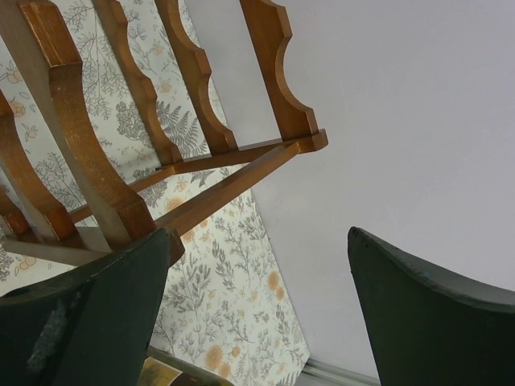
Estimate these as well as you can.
- distance left right from fingers to the scalloped rail at x=109, y=11 in cm?
- 18.9 centimetres left.
- gripper pushed 50 centimetres where it points... still short of the scalloped rail at x=109, y=11? True or false?
- False.
- Does reaching the bottle mean moving the hand left or right?
- Left.
